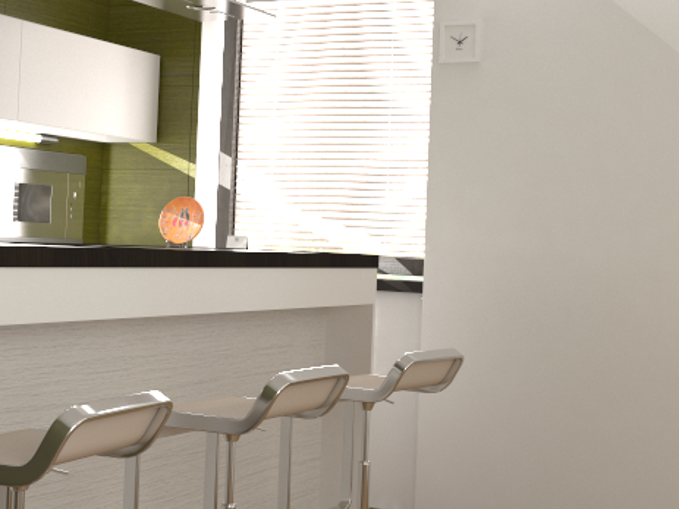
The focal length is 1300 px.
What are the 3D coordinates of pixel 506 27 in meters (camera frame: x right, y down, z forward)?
(0.70, -0.96, 5.50)

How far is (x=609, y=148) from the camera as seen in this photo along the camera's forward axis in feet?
17.4

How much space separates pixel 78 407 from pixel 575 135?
3.40 m

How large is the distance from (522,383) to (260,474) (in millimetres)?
1264

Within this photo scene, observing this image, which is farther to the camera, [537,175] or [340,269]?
[537,175]

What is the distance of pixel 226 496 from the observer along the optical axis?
3.37m

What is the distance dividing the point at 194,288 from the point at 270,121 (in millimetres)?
2508

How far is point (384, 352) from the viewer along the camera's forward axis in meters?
5.85

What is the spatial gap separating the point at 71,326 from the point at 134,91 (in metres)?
2.64

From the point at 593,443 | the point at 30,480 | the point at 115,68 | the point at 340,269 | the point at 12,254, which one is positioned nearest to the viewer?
the point at 30,480

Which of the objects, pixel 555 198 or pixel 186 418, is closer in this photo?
pixel 186 418

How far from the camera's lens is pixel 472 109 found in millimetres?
5562

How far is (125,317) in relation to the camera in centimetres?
363

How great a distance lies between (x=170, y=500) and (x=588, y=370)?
1.92m

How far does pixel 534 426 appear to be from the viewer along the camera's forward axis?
544cm

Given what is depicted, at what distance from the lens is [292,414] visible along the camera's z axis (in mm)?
3511

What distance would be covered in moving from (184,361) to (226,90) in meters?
2.40

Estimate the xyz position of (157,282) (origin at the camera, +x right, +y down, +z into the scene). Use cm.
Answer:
(-53, 8, 377)

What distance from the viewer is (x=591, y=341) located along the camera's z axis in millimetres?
5338

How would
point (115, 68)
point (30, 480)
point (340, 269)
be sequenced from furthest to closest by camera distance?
point (115, 68), point (340, 269), point (30, 480)

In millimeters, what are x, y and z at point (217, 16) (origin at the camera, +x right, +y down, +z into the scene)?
(-448, -874, 4735)

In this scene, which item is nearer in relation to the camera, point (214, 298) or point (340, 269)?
point (214, 298)

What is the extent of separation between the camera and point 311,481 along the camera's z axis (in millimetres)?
5195
